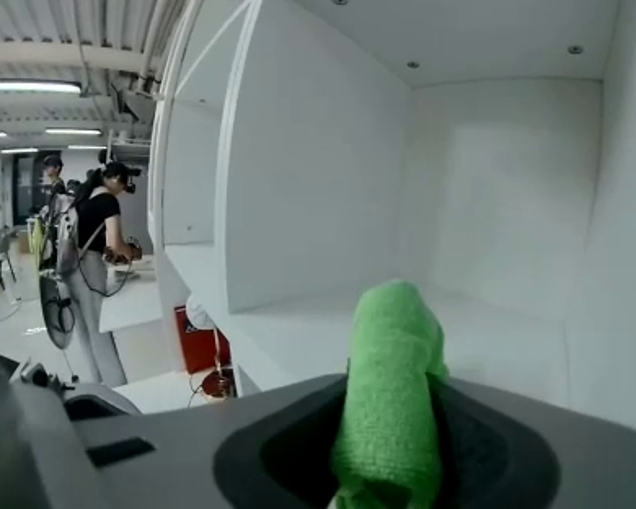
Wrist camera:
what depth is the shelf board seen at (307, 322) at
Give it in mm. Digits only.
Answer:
213
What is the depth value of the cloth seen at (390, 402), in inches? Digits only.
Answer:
2.9
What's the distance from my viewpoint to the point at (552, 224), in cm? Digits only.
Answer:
19.1
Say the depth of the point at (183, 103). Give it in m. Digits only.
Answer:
0.487
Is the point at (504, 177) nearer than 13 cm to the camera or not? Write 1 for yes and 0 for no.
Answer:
0
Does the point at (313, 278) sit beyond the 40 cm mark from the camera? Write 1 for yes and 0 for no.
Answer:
0
